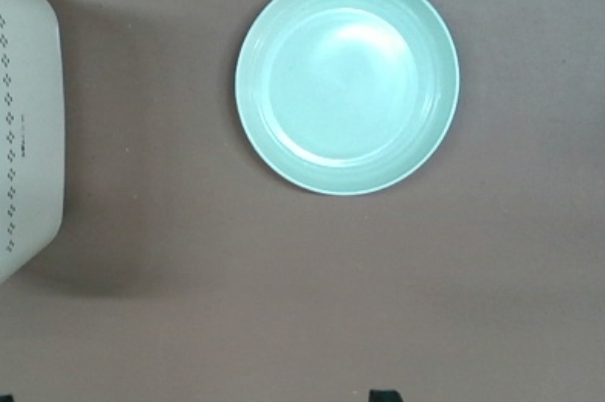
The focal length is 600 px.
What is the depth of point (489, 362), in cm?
59.5
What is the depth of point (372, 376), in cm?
59.9
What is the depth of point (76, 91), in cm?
55.6
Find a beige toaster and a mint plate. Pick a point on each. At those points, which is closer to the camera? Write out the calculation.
Beige toaster: pixel (14, 137), depth ≈ 42.1 cm
Mint plate: pixel (347, 82), depth ≈ 54.4 cm
Depths: 42.1 < 54.4
Closer to the camera: beige toaster
